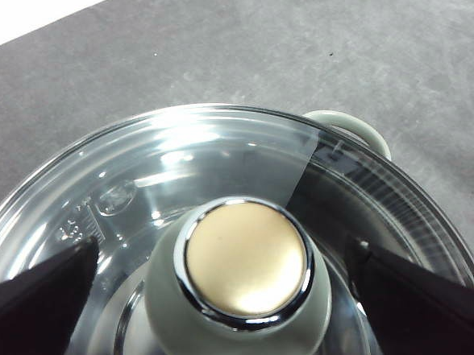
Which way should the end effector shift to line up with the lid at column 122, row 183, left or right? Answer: From what I can see, left.
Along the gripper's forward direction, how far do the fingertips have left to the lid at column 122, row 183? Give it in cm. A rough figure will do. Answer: About 8 cm.
